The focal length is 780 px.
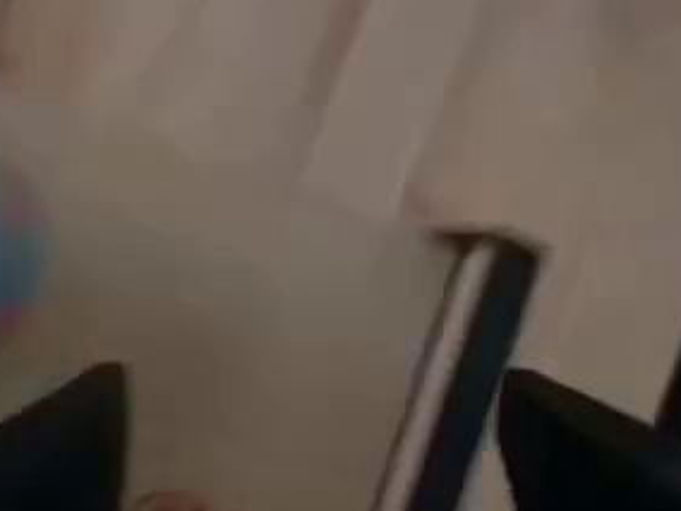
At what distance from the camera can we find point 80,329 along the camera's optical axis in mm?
171

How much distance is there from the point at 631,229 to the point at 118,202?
272 mm

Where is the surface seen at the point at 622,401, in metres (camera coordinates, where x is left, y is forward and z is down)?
(-0.130, 0.376, 0.069)

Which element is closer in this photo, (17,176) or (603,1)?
(17,176)

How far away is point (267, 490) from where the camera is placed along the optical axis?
18.4cm

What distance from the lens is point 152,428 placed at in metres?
0.176

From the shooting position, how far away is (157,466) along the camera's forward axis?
177 millimetres

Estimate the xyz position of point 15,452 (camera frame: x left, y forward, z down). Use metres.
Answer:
(0.032, 0.072, 0.019)

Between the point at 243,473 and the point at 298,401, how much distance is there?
0.071ft

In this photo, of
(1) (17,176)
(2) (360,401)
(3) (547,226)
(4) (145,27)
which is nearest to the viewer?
(1) (17,176)

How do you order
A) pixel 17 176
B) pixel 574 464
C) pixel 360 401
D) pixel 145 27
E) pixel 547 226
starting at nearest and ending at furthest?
pixel 574 464
pixel 17 176
pixel 360 401
pixel 145 27
pixel 547 226

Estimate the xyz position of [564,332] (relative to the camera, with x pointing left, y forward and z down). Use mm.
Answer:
(-101, 367, 35)

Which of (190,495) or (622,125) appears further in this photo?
(622,125)

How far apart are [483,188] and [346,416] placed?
18.9cm

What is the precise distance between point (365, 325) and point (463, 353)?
0.95 inches

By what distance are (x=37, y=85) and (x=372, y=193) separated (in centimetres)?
14.7

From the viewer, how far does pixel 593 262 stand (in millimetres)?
370

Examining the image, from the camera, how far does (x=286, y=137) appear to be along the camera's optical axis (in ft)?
1.084

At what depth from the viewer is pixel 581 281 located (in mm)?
368

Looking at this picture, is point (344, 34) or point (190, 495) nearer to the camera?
point (190, 495)

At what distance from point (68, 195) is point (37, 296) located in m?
0.024

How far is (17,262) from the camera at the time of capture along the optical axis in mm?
168

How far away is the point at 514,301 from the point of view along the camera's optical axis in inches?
7.43
